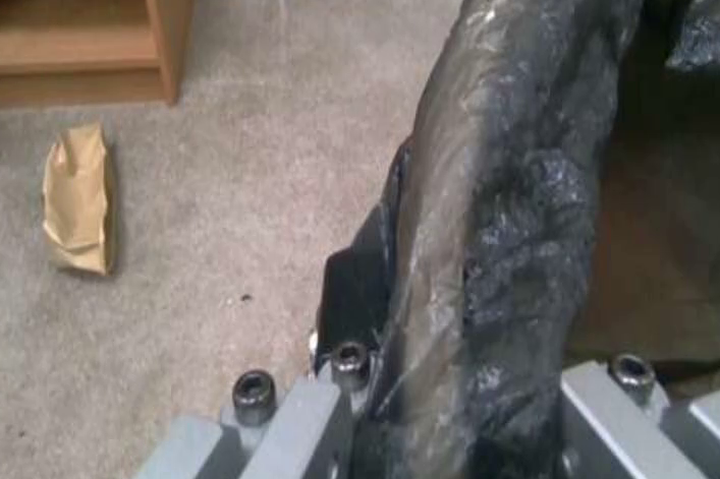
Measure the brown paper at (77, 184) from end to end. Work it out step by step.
Real size ~ 19.4 cm
Opposite edges: (77, 127), (79, 269)
Apparent size = sqrt((79 - 77)**2 + (269 - 127)**2) = 142 px
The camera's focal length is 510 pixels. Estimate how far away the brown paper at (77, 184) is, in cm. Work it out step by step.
Distance = focal length * real size / apparent size = 510 * 19.4 / 142 = 69.7 cm
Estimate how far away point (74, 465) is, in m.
0.546
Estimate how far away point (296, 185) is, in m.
0.803
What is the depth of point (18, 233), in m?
0.709
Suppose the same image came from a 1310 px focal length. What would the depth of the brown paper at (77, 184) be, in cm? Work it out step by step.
Distance = focal length * real size / apparent size = 1310 * 19.4 / 142 = 179.0 cm
